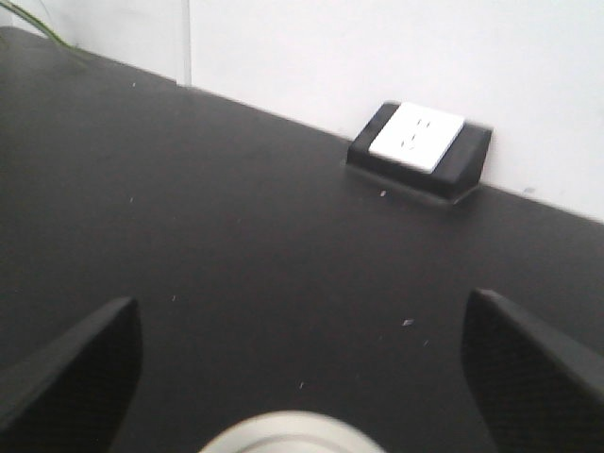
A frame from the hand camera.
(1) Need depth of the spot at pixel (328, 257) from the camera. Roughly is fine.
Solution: Depth: 41 centimeters.
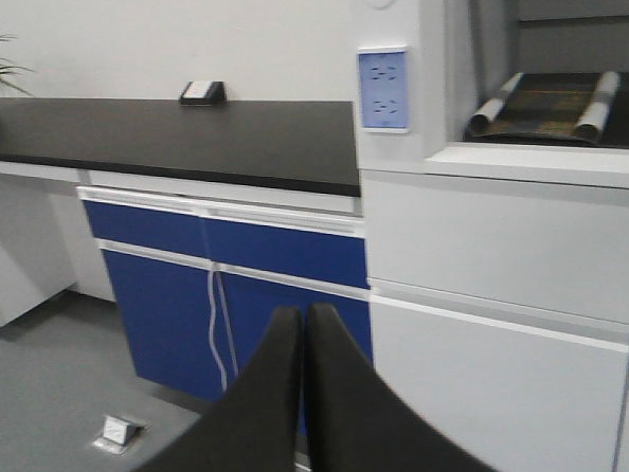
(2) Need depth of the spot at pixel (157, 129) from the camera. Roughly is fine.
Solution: Depth: 144 centimeters.
